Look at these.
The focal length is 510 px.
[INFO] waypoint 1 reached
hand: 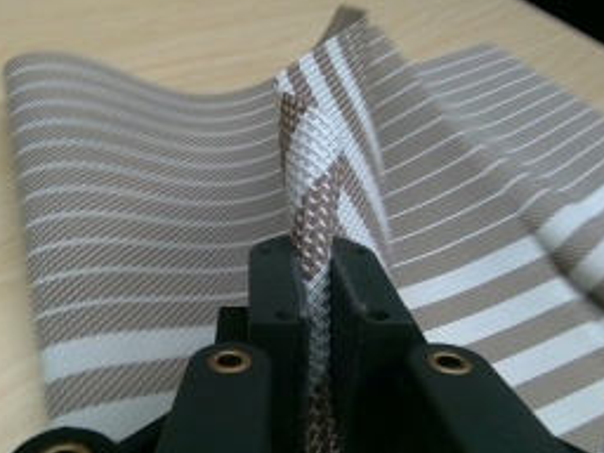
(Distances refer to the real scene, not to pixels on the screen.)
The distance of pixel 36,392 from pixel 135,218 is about 7.7cm.
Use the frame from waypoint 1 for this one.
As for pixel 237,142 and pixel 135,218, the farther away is pixel 237,142.
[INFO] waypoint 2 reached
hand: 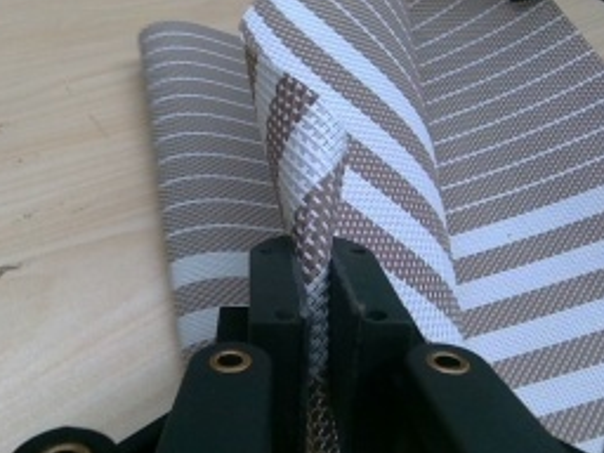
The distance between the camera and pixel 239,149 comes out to 24.3cm.
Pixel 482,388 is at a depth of 6.7cm.
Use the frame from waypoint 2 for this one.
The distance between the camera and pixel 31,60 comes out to 26.9cm.
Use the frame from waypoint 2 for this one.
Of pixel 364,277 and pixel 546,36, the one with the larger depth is pixel 546,36.
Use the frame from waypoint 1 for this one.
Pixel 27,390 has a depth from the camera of 16.0cm.
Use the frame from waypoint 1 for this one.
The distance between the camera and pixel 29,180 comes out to 19.6cm.
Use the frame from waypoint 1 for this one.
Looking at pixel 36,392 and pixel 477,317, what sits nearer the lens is pixel 36,392.
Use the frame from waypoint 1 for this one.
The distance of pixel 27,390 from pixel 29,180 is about 8.3cm.
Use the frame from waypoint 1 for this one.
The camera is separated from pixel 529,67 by 45.0cm.
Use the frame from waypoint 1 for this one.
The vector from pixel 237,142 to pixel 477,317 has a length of 14.6cm.
